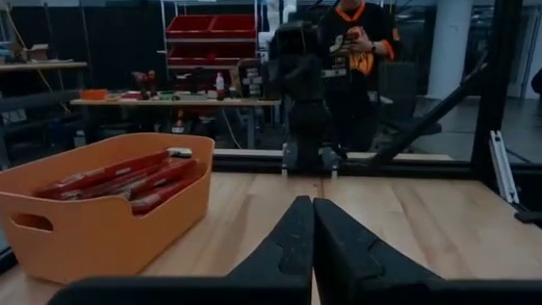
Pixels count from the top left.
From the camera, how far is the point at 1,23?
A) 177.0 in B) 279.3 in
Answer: A)
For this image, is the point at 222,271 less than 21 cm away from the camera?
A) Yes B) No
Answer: B)
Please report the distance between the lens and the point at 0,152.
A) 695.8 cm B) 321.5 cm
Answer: B)
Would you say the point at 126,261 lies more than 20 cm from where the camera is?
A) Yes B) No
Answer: A)
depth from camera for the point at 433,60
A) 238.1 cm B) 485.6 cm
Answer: B)
